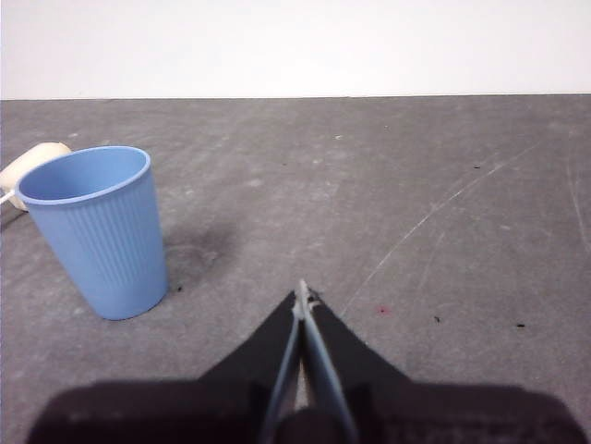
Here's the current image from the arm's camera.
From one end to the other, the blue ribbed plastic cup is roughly 122 millimeters.
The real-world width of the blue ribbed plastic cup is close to 73 millimeters.
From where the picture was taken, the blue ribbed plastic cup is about 244 millimeters away.
